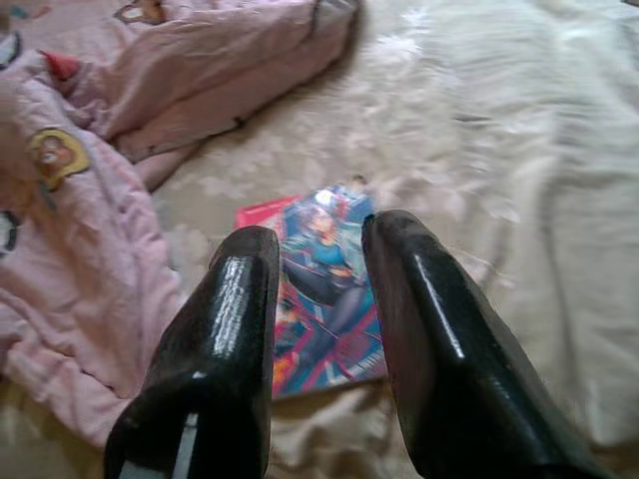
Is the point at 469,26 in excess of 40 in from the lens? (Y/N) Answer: N
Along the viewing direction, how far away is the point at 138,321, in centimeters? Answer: The depth is 33.1 cm.
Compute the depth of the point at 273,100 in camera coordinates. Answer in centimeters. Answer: The point at 273,100 sits about 52.2 cm away.
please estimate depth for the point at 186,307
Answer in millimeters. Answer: Close to 64 mm.
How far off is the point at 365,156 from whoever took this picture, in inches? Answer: Maybe 17.4 in.
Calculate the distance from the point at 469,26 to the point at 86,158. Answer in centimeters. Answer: Straight line: 51.3 cm.
